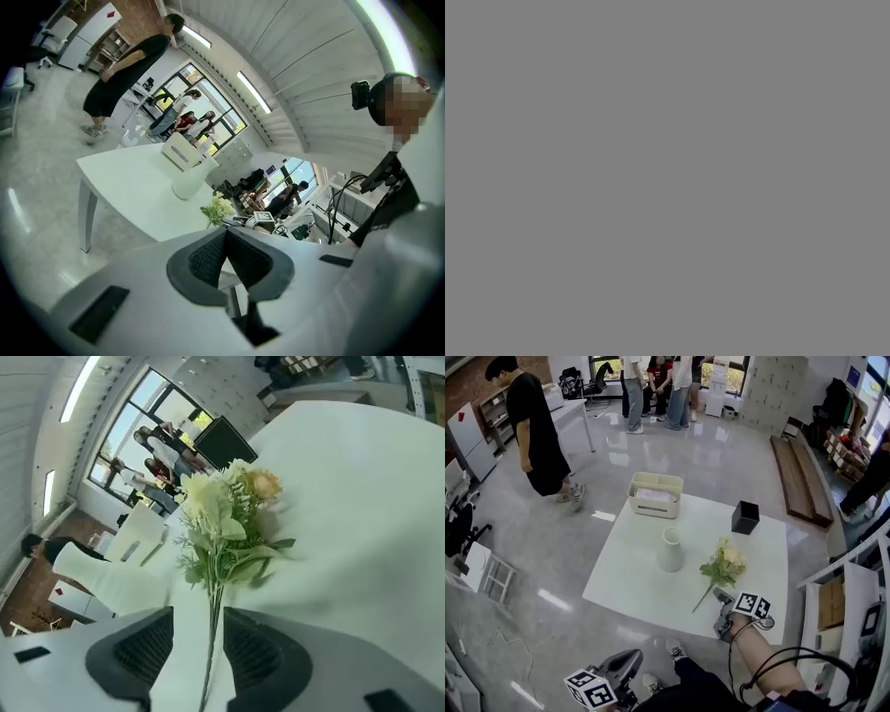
<question>Find the distance between the spot at (313,508) and the flowers at (223,519). Give it in centimetres. Number only.</question>
<answer>10.5</answer>
<question>Is it the case that the flowers at (223,519) lies farther from the camera than the spot at (286,499)?</question>
<answer>No</answer>
<question>Which of the spot at (96,422) and the spot at (199,607) is at the front, depth-wise?</question>
<answer>spot at (199,607)</answer>
<question>Need the camera-distance difference: the spot at (291,448) minus the spot at (297,564). Give it in centimetres. Number only.</question>
<answer>9.9</answer>
